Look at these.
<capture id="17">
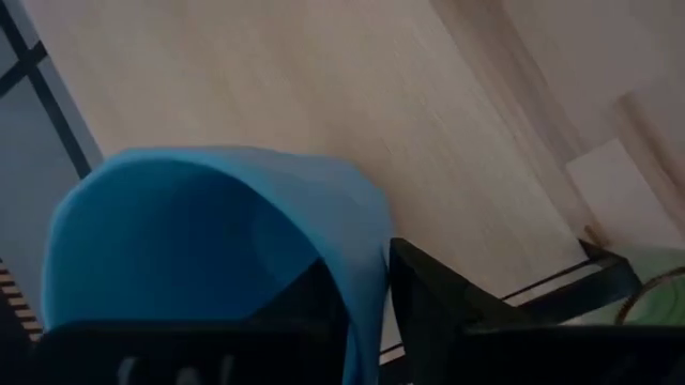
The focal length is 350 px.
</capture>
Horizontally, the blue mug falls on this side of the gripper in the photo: left
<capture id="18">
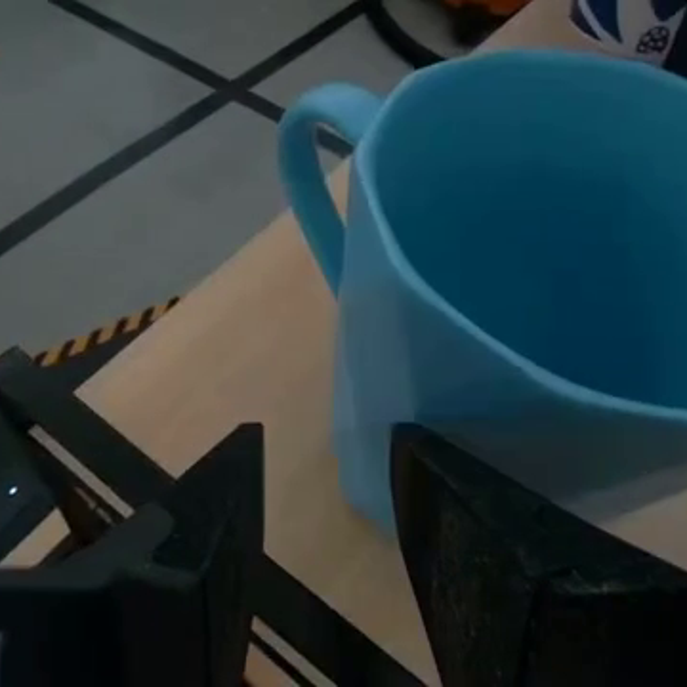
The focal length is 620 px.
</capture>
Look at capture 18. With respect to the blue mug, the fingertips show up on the left side of the frame.
